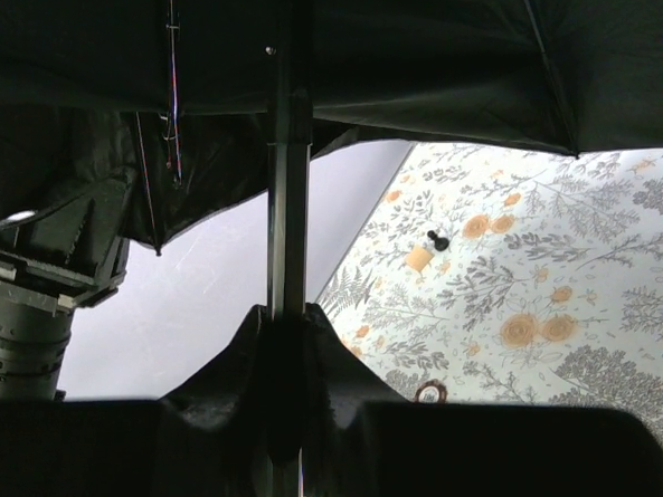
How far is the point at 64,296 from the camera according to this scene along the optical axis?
292 mm

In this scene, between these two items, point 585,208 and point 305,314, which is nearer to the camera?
point 305,314

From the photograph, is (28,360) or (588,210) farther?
(588,210)

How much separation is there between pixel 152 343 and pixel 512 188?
595mm

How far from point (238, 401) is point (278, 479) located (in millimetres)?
51

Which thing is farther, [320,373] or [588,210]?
[588,210]

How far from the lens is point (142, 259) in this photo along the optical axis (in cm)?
75.8

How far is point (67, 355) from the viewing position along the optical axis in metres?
0.712

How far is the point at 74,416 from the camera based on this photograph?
3.2 centimetres

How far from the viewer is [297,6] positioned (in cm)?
11.7

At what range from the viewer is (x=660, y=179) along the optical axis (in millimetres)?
509

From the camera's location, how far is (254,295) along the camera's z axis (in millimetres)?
862

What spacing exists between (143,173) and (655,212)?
1.540 ft

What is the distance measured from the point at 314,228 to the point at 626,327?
0.568 meters

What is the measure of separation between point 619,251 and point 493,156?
0.270m

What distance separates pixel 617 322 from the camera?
1.477 ft

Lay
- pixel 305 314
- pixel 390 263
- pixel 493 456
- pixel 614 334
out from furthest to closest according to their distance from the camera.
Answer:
pixel 390 263
pixel 614 334
pixel 305 314
pixel 493 456

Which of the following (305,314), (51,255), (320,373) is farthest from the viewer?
(51,255)

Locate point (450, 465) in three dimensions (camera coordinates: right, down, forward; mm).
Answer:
(8, 14, 32)

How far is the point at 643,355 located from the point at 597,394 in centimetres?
4.8

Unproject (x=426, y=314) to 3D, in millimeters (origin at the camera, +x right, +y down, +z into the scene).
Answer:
(119, 84, 626)

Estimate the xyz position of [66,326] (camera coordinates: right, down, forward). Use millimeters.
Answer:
(-187, 55, 323)

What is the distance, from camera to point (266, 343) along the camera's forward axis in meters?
0.117
